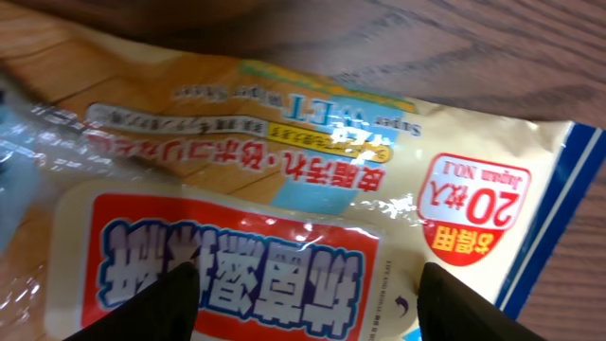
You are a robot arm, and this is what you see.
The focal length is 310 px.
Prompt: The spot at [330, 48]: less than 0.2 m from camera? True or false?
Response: true

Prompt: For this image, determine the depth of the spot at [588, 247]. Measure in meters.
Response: I'd say 0.138 m.

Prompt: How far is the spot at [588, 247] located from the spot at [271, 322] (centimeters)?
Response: They're about 14.6 cm apart.

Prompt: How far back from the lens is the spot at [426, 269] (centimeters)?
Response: 9.2 cm, roughly.

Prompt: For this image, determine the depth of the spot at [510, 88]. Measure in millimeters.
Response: The depth is 112 mm.

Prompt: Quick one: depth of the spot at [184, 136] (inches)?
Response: About 3.4 in from the camera.

